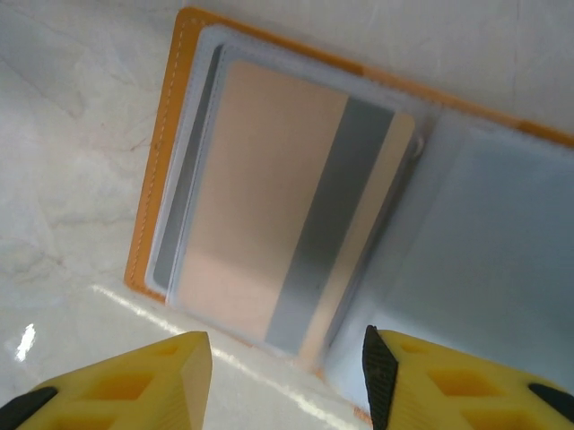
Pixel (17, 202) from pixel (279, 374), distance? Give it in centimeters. 13.6 centimeters
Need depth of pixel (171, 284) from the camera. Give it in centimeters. 12.8 centimeters
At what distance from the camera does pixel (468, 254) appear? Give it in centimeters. 9.1 centimeters
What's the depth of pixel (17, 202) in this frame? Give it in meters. 0.155 meters
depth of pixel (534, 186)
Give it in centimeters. 8.2 centimeters
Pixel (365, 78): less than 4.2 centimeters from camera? no
